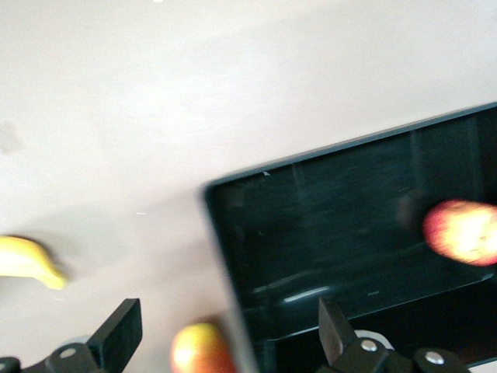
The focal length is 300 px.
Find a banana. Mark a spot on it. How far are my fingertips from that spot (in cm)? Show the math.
Where the fingertips would meet: pixel (231, 303), depth ≈ 16.4 cm
Banana: pixel (23, 258), depth ≈ 31.4 cm
Forward = object depth - fingertip depth = 31.4 - 16.4 = 15.0 cm
Right of the fingertips ≈ -22.9 cm
Down from the fingertips ≈ 1.0 cm
Distance = √(forward² + right² + down²) = √(15.0² + (-22.9)² + 1.0²) = 27.4 cm
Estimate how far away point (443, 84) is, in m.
0.34
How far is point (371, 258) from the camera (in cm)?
36.9
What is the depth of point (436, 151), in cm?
34.8
